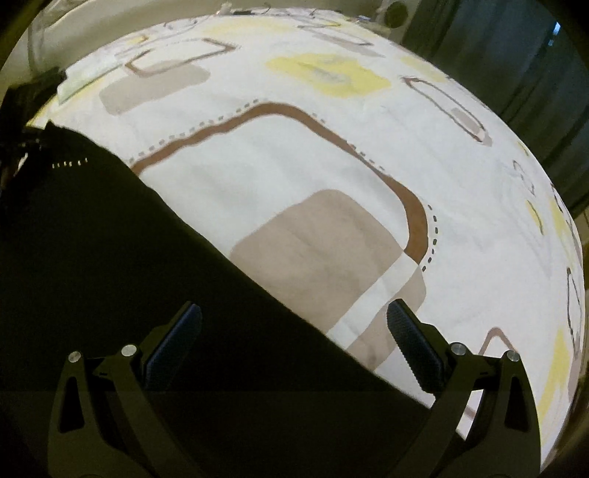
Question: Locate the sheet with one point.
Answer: (331,165)

